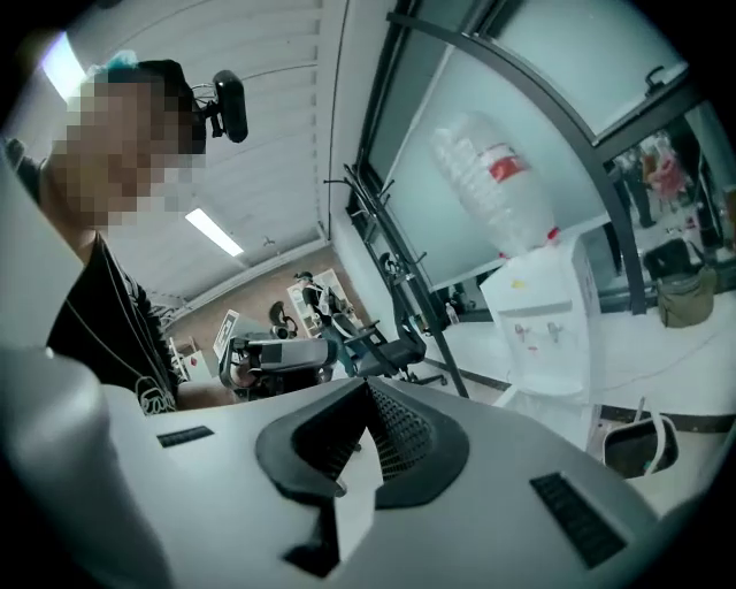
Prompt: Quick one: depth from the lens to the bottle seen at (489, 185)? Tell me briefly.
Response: About 38 cm from the camera.

